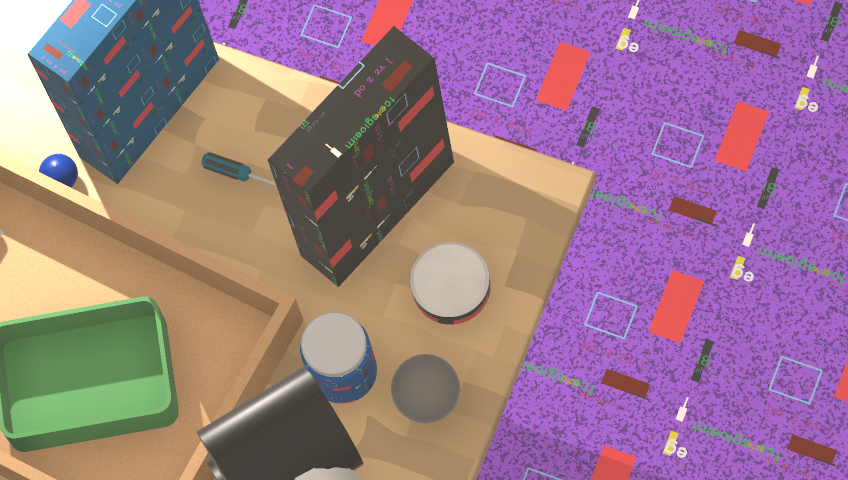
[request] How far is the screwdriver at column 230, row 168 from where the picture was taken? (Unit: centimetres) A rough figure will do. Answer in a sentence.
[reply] It's roughly 335 cm from the lens.
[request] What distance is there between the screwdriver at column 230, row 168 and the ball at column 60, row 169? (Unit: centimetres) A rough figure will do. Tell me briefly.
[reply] Roughly 19 cm in a straight line.
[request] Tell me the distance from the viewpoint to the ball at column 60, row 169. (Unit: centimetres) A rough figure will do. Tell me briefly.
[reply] Maybe 334 cm.
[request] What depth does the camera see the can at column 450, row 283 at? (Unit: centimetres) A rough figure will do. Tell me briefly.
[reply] Around 327 cm.
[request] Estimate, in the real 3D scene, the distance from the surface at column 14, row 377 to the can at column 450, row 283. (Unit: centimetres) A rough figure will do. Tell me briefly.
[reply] 48 cm
